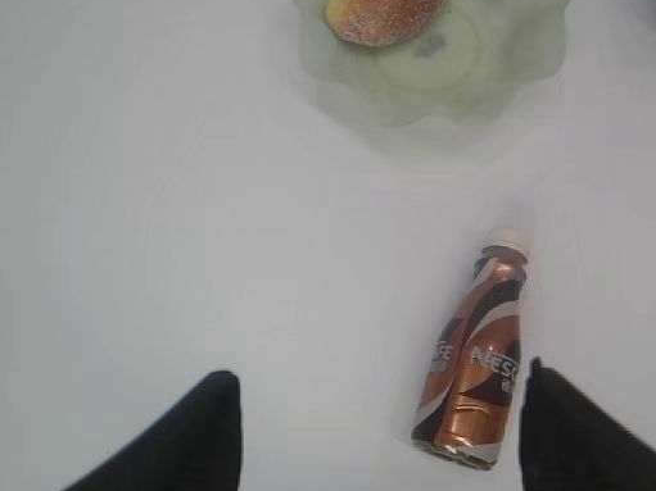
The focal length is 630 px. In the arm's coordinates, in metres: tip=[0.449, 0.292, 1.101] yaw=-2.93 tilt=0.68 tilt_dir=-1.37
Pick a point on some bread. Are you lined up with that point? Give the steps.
Bread: pixel (385, 3)
Spot straight below the gripper: (371, 443)
Offset right in the picture ~ 0.009 m
Offset up in the picture ~ 0.325 m
Picture right, in the arm's axes = (cos(yaw), sin(yaw)) = (cos(-2.93), sin(-2.93)) = (-0.978, -0.210)
Picture up, in the arm's axes = (-sin(yaw), cos(yaw)) = (0.210, -0.978)
Move = offset right * picture right + offset up * picture up = 0.009 * (-0.978, -0.210) + 0.325 * (0.210, -0.978) = (0.059, -0.320) m
New position = tip + move = (0.449, 0.292) + (0.059, -0.320) = (0.508, -0.028) m
Distance to move = sqrt(0.059**2 + (-0.320)**2) = 0.325 m
Lined up (within 0.02 m)? 0.325 >= 0.02, so no
